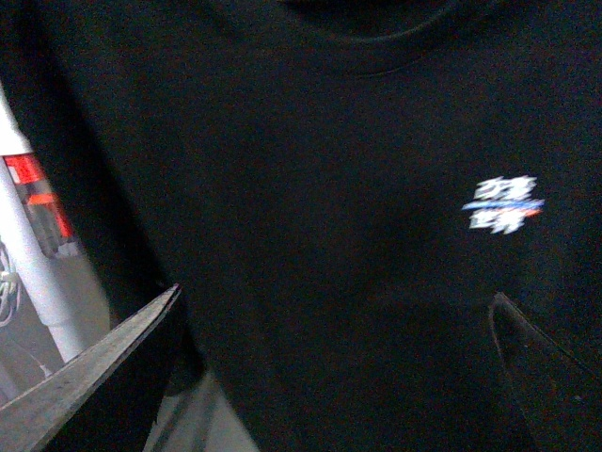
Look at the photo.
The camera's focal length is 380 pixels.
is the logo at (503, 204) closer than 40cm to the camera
yes

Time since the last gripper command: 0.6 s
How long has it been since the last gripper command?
0.6 s

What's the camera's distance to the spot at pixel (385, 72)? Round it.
about 20cm

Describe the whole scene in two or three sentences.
A large black cloth, which looks like a shirt, fills most of the view, with a small white, blue and red printed mark on its right side. At the left edge there is a white pole with a red patch near it and a grey surface behind. Two dark gripper fingers reach in from the lower left and lower right.

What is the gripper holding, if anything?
Nothing that can be seen

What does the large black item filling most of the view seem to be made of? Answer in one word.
Fabric

